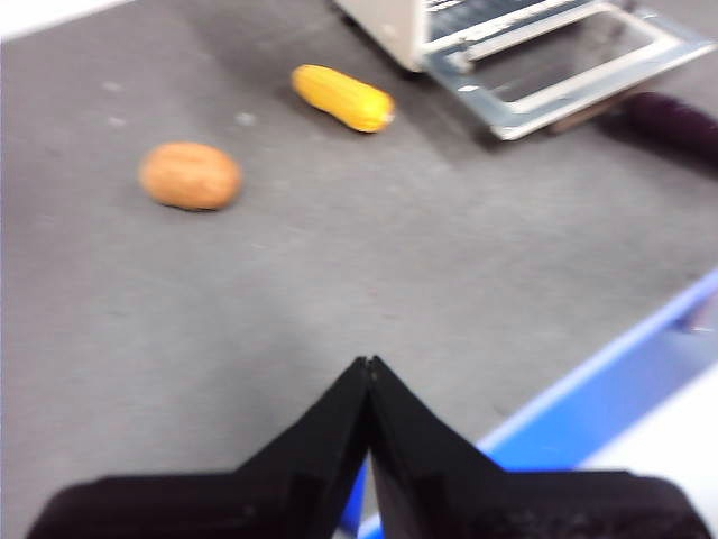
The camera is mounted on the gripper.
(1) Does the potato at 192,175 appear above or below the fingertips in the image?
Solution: above
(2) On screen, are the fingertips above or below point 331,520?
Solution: above
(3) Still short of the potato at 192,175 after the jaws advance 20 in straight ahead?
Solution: no
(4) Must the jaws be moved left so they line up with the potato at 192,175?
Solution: yes
